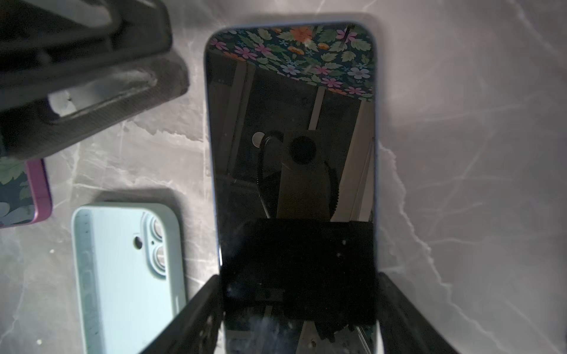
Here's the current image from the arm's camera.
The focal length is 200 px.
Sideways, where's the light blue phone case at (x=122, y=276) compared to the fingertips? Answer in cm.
The lateral move that lines the hand up with the light blue phone case at (x=122, y=276) is 11.1 centimetres to the left.

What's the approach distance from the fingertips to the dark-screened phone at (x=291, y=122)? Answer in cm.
Measured along the approach axis, the fingertips are short of the dark-screened phone at (x=291, y=122) by 3.3 centimetres.

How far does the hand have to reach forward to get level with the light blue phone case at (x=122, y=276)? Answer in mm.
Measured along the approach axis, the fingertips are short of the light blue phone case at (x=122, y=276) by 26 millimetres.

